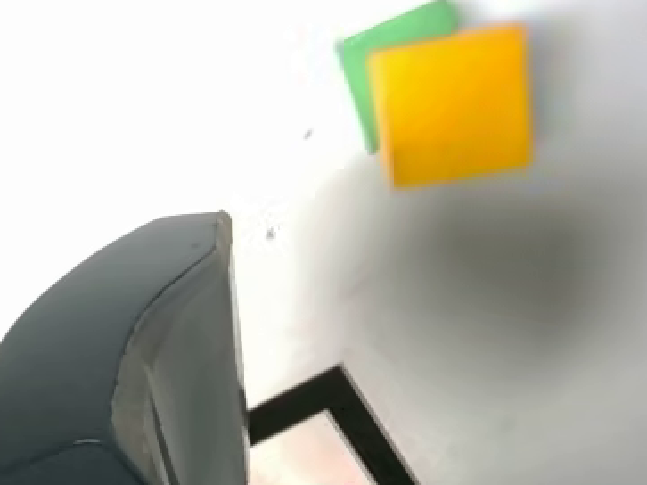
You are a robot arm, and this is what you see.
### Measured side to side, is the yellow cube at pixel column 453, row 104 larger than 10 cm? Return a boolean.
false

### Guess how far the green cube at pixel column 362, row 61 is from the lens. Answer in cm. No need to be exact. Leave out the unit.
23

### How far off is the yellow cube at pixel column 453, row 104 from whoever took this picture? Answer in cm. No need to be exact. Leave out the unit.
21

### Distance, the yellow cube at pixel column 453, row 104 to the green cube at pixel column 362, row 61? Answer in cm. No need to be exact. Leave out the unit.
4

